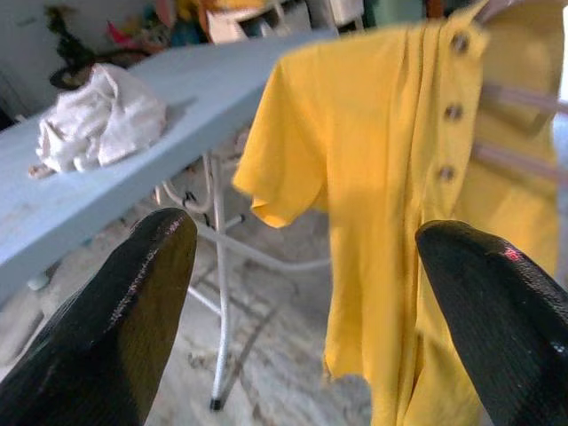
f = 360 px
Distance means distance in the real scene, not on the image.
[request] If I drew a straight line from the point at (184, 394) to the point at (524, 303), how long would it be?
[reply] approximately 43.7 inches
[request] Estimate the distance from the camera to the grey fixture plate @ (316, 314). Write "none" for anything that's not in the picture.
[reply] none
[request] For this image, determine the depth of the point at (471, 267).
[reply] approximately 3.0 inches
